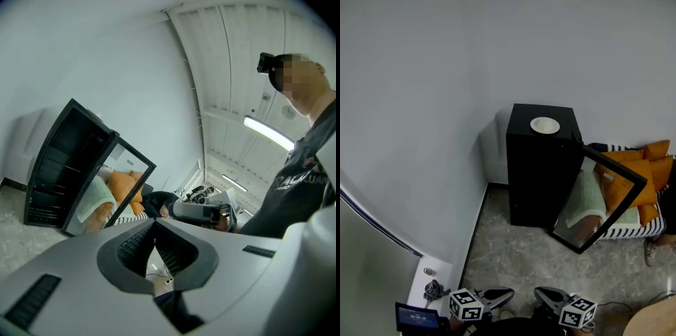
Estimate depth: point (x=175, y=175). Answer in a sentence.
It's roughly 3.0m from the lens.
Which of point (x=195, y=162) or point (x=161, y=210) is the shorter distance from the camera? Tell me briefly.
Point (x=161, y=210), it seems.
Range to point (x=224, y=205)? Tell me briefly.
0.2m from the camera.
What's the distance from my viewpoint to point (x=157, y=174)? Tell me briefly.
Approximately 2.3m.
